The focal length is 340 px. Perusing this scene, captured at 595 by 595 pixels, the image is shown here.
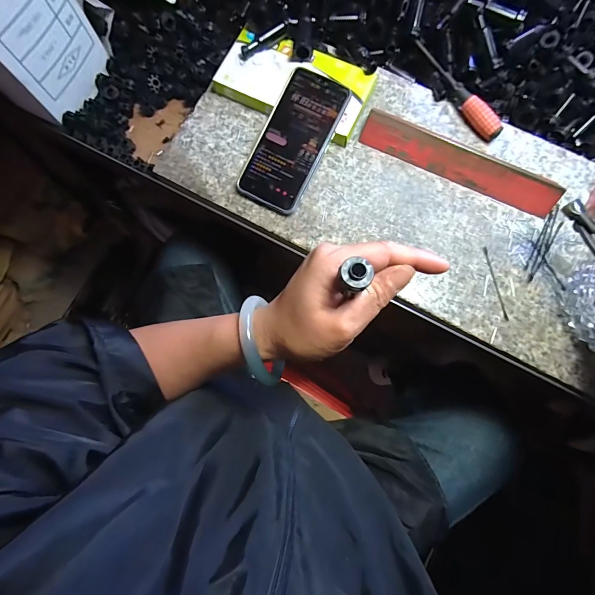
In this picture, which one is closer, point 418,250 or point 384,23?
point 418,250

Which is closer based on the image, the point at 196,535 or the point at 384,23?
the point at 196,535

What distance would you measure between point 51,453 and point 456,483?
46.7 cm

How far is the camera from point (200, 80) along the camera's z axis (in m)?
0.43

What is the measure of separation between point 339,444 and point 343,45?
50.9 cm

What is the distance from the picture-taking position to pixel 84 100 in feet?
1.43

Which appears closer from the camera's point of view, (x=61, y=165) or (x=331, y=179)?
(x=331, y=179)

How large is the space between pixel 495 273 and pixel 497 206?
81 mm

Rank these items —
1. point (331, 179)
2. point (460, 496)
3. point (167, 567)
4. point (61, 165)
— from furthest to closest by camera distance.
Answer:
point (61, 165)
point (460, 496)
point (331, 179)
point (167, 567)

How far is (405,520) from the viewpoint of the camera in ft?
1.46

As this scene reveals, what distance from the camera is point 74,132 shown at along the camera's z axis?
427 millimetres

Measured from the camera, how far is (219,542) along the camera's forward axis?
0.706ft

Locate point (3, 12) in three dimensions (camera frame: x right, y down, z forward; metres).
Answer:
(-0.277, -0.269, 0.317)

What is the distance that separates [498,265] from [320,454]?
0.30 m

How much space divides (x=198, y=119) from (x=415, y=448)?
1.739ft

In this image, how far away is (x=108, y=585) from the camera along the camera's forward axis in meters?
0.16

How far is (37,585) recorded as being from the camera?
14.2cm

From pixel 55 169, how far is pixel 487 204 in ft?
2.33

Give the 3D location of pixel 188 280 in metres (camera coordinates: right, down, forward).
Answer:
(-0.161, -0.025, 0.498)

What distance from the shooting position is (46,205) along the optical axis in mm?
1013

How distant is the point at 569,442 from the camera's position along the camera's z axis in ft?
2.85

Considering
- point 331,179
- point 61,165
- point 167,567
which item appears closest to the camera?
point 167,567

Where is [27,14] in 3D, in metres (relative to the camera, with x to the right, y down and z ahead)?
(-0.269, -0.282, 0.335)
